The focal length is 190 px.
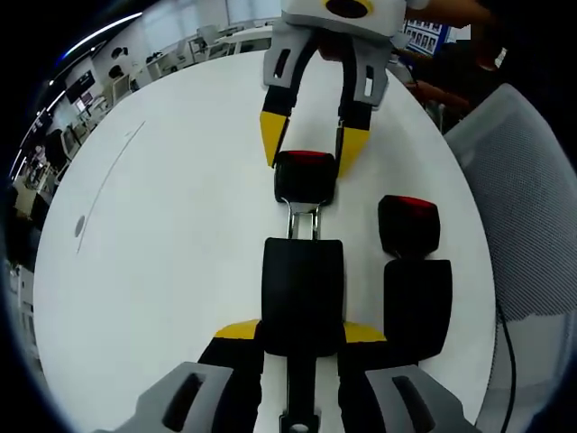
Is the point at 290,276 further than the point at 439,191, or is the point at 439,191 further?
the point at 439,191

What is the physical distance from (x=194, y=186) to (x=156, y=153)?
111 mm

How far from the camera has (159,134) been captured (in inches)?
8.55

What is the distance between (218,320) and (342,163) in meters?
0.16

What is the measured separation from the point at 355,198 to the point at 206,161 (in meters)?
0.16

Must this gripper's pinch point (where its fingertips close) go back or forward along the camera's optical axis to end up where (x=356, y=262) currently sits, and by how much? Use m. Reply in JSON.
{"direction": "forward", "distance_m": 0.031}

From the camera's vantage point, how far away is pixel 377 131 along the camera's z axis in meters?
0.21

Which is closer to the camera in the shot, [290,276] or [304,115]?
[290,276]

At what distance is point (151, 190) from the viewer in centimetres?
17.4

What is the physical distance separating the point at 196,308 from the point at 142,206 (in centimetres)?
13.6

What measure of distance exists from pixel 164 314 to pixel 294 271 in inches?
4.86

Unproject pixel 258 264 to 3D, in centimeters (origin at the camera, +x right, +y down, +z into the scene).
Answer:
(-3.0, 2.7, 14.5)

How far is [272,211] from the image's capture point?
6.42 inches

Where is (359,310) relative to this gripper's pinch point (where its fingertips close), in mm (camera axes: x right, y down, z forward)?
(45, 4, 16)

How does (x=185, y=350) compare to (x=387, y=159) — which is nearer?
(x=185, y=350)

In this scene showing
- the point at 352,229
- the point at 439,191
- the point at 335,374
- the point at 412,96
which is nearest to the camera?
the point at 335,374

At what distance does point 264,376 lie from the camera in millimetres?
110

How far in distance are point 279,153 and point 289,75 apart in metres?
0.07

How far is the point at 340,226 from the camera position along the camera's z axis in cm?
15.8

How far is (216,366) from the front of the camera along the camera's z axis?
5.7 centimetres

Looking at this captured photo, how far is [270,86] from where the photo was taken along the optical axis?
4.74 inches

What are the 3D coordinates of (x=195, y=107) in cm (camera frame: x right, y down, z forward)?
(-17.0, -20.5, 24.1)

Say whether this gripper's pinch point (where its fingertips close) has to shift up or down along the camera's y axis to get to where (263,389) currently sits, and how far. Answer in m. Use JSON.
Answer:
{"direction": "down", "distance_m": 0.062}

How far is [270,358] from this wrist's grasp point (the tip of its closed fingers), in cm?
4.3

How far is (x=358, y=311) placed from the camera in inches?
5.16

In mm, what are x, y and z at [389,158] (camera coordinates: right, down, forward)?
(109, -83, 192)

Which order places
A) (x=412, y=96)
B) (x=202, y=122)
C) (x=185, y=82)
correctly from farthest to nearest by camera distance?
(x=185, y=82), (x=412, y=96), (x=202, y=122)
